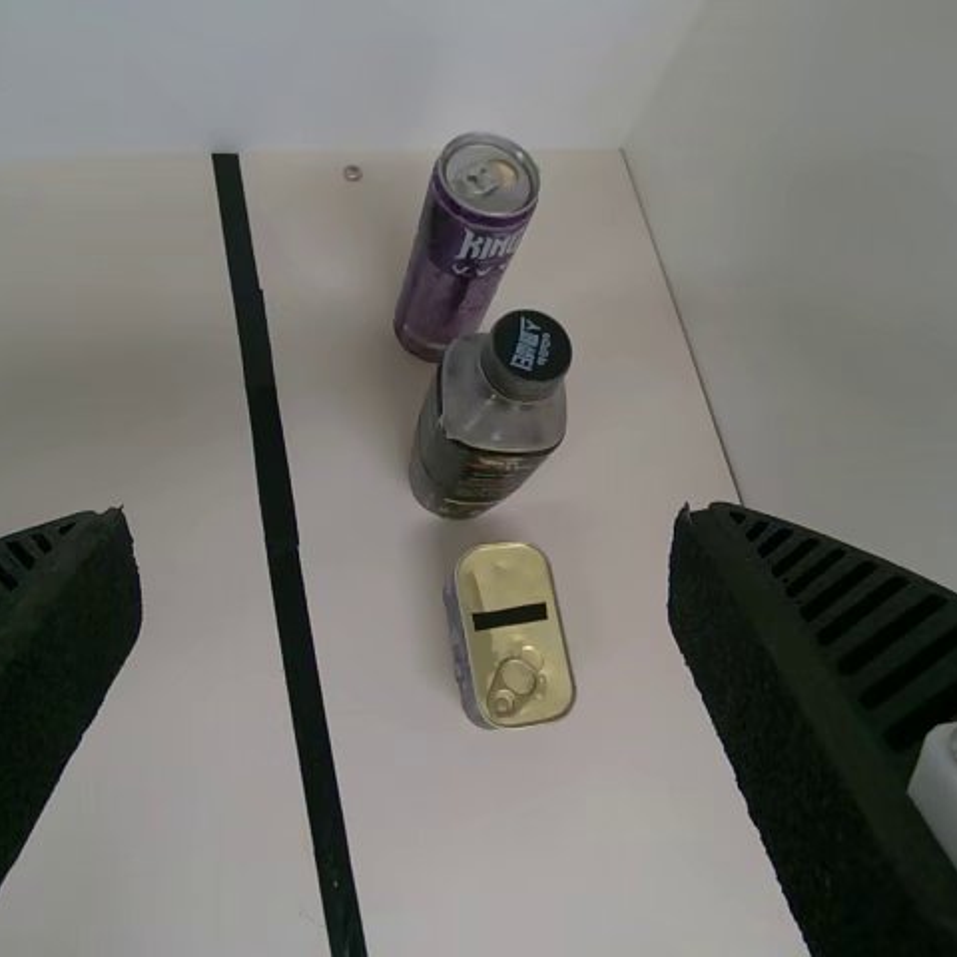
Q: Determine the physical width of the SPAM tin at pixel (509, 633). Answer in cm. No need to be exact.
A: 6 cm.
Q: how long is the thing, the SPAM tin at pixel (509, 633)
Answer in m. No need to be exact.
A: 0.10 m.
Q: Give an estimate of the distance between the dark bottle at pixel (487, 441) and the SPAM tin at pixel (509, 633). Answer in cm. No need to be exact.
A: 11 cm.
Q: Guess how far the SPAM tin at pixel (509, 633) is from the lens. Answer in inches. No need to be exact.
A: 17 in.
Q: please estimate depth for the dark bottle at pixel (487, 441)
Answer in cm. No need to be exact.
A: 38 cm.
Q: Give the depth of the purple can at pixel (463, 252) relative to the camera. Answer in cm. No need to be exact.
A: 42 cm.
